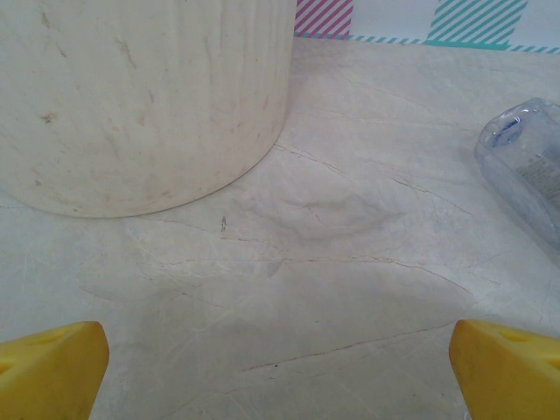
Can you confirm the jaws are lined up with the cream-beige bin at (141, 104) to within 30 mm? (Y/N)
Answer:
N
